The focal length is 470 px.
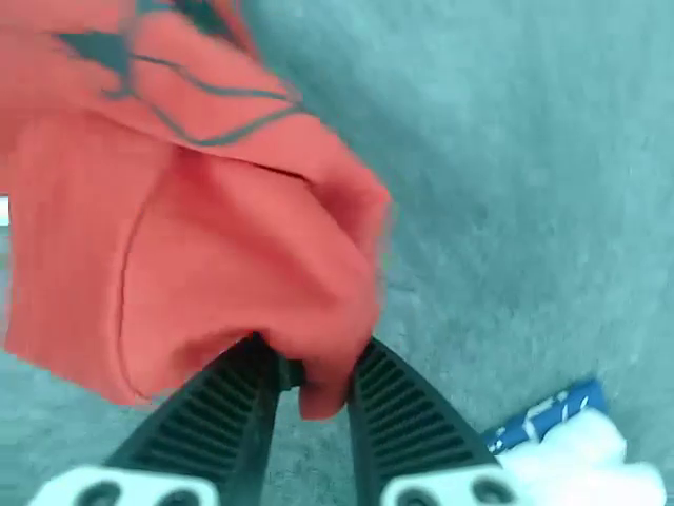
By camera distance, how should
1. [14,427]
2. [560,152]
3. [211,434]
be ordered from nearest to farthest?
[211,434] < [14,427] < [560,152]

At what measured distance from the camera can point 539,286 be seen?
285mm

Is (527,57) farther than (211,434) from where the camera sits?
Yes

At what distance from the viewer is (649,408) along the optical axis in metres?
0.315

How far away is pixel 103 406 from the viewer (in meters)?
0.243

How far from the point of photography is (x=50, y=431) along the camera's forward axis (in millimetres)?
239

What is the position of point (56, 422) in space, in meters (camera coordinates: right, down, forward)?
(-0.146, 0.085, 0.239)

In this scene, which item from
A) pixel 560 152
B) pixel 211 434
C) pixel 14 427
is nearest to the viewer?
pixel 211 434

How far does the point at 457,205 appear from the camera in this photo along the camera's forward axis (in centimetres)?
26.7

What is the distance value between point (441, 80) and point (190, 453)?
0.230 metres

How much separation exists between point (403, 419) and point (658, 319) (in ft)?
0.931

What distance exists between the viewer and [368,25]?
0.246 meters

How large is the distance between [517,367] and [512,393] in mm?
17

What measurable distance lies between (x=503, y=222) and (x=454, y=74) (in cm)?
8.7

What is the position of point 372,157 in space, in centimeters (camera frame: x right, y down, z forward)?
(1.4, -5.1, 25.4)

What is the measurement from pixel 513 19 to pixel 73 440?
1.056 feet

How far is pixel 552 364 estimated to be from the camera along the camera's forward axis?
29.4cm

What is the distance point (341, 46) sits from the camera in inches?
9.63

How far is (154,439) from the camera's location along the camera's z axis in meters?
0.086

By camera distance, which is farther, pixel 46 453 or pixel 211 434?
pixel 46 453

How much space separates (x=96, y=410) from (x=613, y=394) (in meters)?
0.306

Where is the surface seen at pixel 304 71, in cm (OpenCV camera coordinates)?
(-2.1, -9.2, 24.1)
